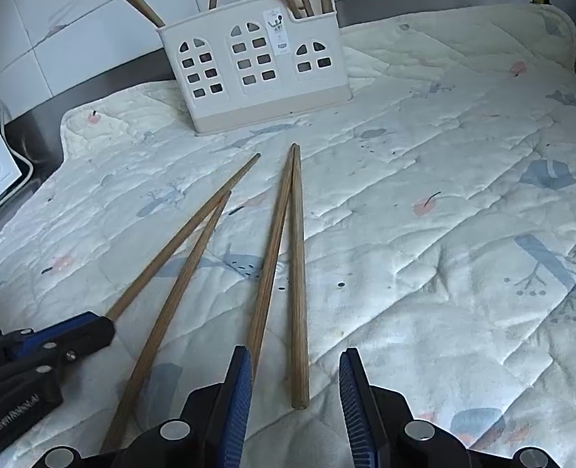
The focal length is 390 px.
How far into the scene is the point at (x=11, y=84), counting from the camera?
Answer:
Estimated at 57.6 cm.
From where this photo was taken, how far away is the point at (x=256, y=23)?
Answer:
Approximately 36.3 cm.
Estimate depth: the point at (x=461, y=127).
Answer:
That's 30.8 cm.
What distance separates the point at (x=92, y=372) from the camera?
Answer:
It's 18.9 cm away.
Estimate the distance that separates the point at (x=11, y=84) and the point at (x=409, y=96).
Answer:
~71.4 cm
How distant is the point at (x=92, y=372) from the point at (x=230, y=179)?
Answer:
Best guess: 19.2 cm.
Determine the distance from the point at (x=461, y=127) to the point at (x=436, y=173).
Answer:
Approximately 8.7 cm.
